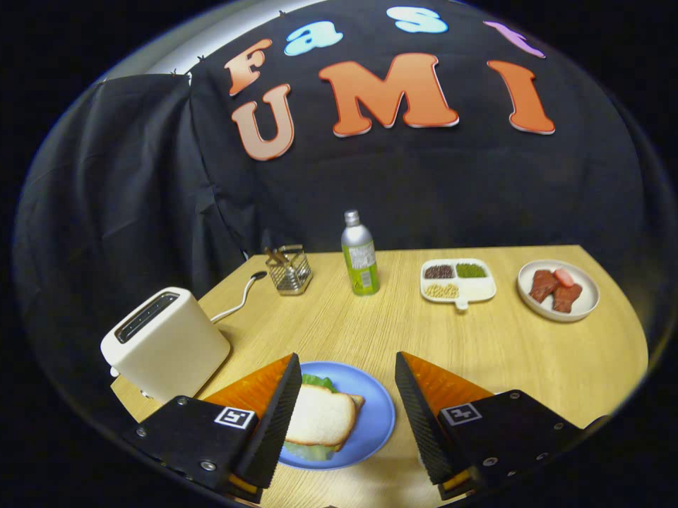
The blue plate at <376, 415> and the spot at <288, 282> differ in depth, and the closer of them is the blue plate at <376, 415>.
Seen from the camera, the white toaster at <166, 344> lies at a depth of 0.25 m.
The distance between the lens and the spot at <198, 221> is 0.96 m.
The distance from the spot at <398, 220> to the green-labelled bottle at <360, 255> is 0.31 m.
The image puts the green-labelled bottle at <360, 255> at a depth of 0.45 m.
